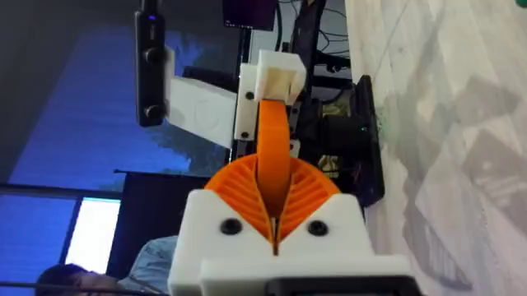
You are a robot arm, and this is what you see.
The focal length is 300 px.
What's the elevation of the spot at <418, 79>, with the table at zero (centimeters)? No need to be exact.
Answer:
Around 0 centimetres
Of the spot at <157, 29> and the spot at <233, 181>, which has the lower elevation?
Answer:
The spot at <233, 181>
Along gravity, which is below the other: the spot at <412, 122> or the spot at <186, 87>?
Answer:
The spot at <412, 122>
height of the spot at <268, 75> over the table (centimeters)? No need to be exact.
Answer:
Around 17 centimetres
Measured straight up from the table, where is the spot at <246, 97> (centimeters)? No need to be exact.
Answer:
Around 19 centimetres
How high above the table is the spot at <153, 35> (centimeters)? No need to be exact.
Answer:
Around 29 centimetres
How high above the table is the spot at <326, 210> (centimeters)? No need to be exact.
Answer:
Around 15 centimetres
